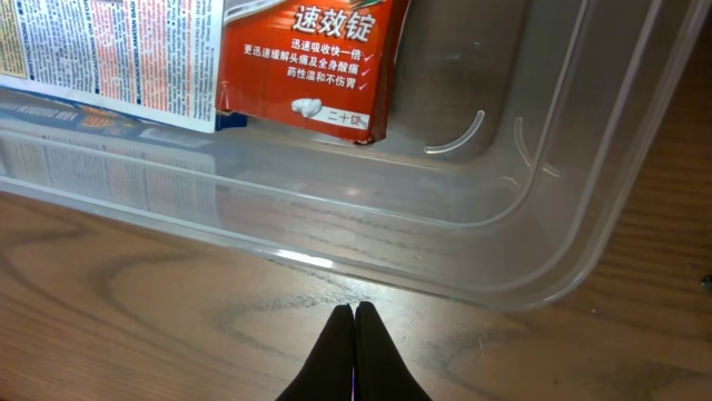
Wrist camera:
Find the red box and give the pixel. (317, 61)
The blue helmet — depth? I can't spot any blue helmet.
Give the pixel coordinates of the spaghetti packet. I don't see the spaghetti packet anywhere in the frame.
